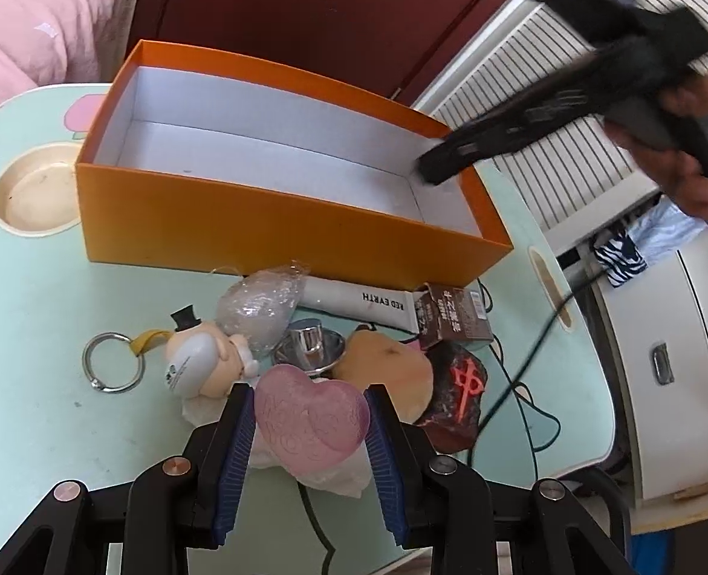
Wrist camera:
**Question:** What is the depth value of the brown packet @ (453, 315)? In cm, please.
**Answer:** Around 23.6 cm.

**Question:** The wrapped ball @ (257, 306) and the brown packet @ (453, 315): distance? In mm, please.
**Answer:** Around 133 mm.

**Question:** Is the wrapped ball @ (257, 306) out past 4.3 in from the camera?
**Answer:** Yes.

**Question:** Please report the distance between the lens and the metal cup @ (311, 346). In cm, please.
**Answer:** Around 17.4 cm.

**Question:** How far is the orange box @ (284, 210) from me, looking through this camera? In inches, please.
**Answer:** Around 6.1 in.

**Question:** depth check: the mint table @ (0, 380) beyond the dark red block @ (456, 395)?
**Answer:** No.

